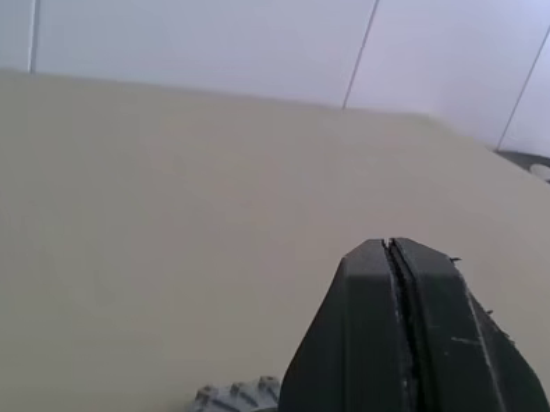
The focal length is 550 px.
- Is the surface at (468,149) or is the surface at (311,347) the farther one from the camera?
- The surface at (468,149).
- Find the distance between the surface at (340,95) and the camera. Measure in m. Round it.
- Around 0.85 m.
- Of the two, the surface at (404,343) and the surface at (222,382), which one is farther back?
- The surface at (222,382).
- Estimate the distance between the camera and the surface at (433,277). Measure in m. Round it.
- Around 0.07 m.
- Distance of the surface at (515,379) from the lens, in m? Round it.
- Around 0.06 m.
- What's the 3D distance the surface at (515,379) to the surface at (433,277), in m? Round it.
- Around 0.02 m.
